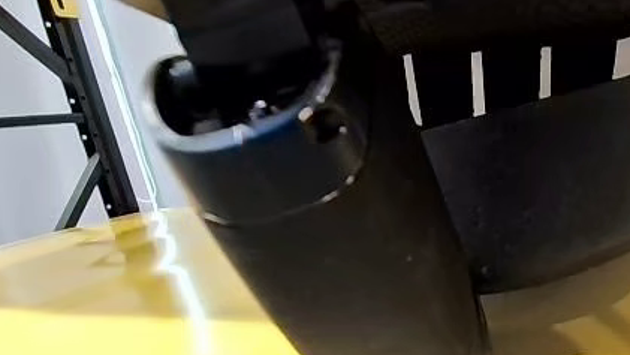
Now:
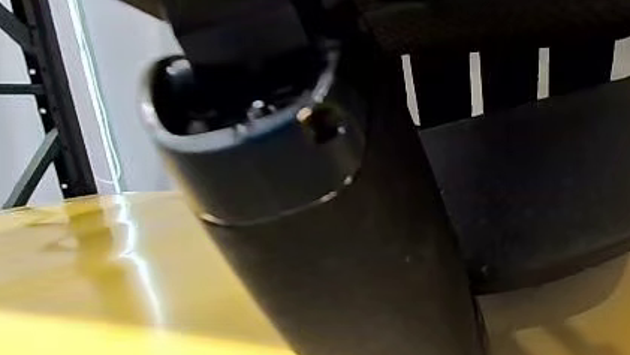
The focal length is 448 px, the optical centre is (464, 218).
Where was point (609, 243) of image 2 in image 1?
on the gripper
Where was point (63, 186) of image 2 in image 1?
[108, 207]
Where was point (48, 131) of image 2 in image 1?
[90, 156]
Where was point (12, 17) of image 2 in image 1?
[50, 50]
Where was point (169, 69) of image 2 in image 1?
on the gripper
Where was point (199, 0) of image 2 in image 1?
on the gripper
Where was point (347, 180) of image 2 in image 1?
on the gripper
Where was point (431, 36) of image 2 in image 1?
on the gripper
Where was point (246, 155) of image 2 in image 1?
on the gripper
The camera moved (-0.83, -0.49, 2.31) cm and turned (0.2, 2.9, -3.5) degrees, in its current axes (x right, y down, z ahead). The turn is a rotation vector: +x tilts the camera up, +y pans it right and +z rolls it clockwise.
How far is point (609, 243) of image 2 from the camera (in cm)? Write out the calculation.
Same point in image 1: it moves with the camera, so can't triangulate
Depth by eye ≈ 10.6 cm
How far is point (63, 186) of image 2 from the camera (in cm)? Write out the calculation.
Same point in image 1: (108, 207)
Lens distortion: small
With the camera's turn undone = (108, 207) rotated by (-0.2, -2.9, 3.5) degrees = (71, 185)
Shift in x = 71 - 63 = 8 px, too small to triangulate
Depth by eye ≈ 70.6 cm
